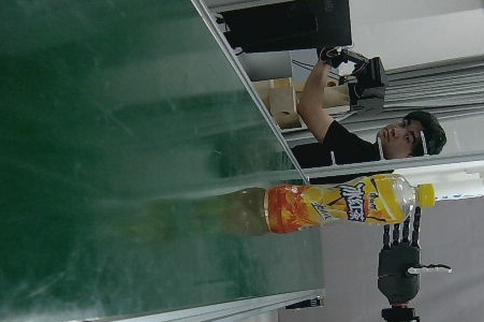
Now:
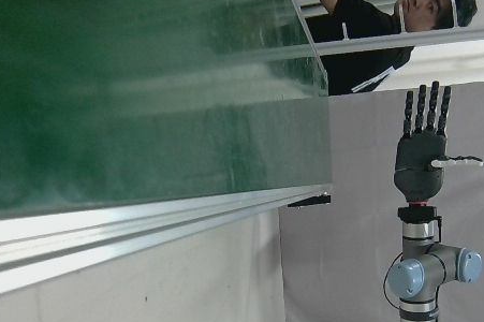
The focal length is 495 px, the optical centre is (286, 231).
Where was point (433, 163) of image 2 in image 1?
[409, 270]
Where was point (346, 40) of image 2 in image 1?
[334, 165]
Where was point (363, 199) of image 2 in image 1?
[353, 301]
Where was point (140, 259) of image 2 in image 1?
out of view
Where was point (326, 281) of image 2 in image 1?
out of view
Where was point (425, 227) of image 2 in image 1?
out of view
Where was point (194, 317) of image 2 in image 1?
out of view
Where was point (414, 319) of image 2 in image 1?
out of view
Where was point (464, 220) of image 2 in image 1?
[445, 320]
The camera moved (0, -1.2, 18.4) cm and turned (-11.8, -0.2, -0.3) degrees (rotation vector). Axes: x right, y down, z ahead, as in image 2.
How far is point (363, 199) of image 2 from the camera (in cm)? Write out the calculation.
Same point in image 1: (353, 301)
Lens distortion: small
Without the rotation = (353, 301) rotated by (11.8, 0.2, 0.3) degrees = (354, 199)
Shift in x = 354 − 363 = -9 px, too small to triangulate
Depth by eye ≈ 155.2 cm
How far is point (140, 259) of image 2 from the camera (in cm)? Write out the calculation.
Same point in image 1: out of view, so can't triangulate
Depth by eye ≈ 63.3 cm
